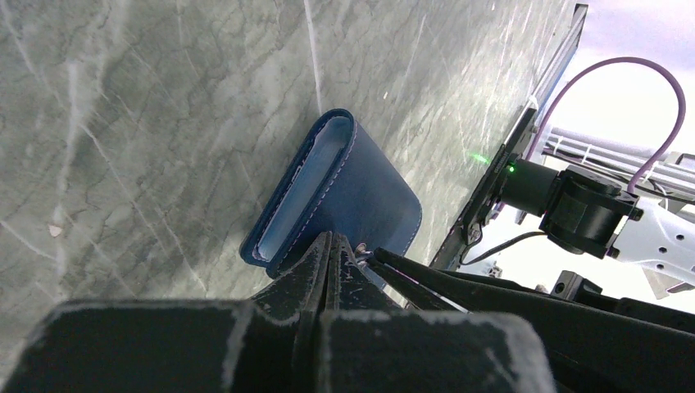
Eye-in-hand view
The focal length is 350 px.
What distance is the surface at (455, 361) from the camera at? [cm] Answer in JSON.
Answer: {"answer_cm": 3.1}
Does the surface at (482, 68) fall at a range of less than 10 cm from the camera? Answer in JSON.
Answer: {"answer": false}
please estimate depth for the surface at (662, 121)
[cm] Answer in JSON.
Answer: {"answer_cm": 58.8}
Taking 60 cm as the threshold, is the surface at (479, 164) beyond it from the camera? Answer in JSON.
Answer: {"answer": false}
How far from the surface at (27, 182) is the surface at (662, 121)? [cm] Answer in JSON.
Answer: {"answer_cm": 79.9}
